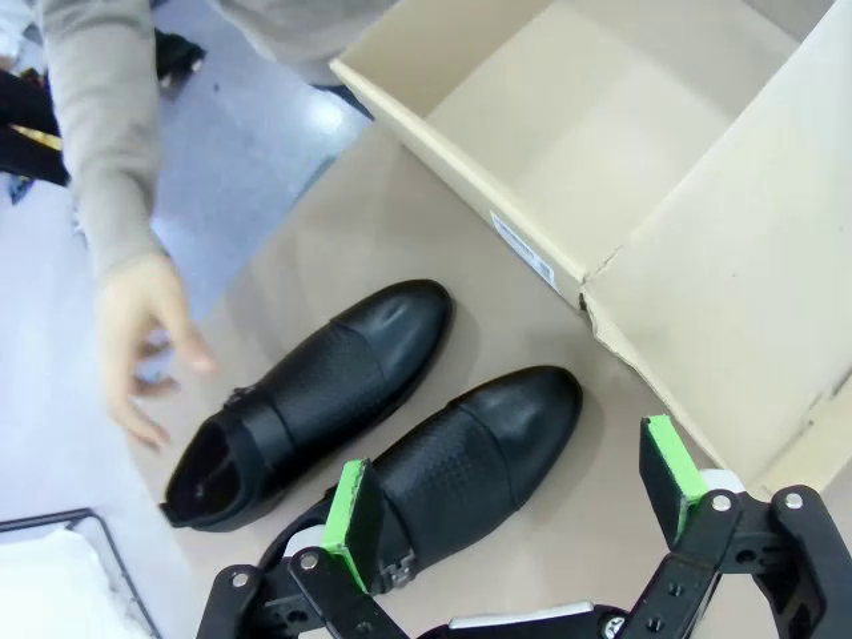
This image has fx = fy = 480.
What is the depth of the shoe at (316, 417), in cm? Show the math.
Actual size ≈ 7.1 cm
Endpoints: (275, 365), (339, 446)
Apparent size = √((339 - 275)² + (446 - 365)²) = 103 px
Depth = focal length × actual size / apparent size = 480 × 7.1 / 103 = 33.1 cm
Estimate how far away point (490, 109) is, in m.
0.36
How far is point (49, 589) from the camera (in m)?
1.38
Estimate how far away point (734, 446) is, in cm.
24.9
